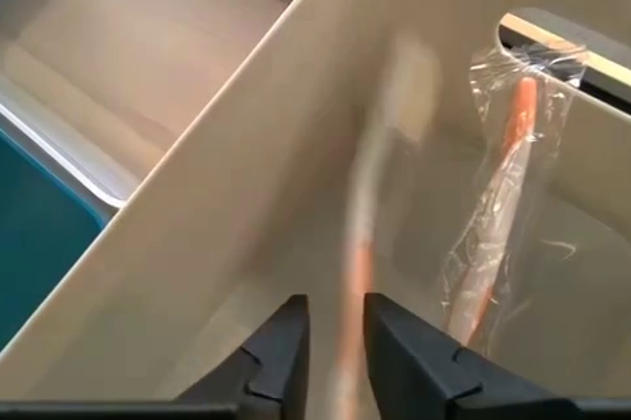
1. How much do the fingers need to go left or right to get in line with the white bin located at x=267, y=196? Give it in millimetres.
About 22 mm to the left, I think.
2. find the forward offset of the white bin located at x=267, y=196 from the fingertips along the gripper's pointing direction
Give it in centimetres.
I'd say 4.2 cm.
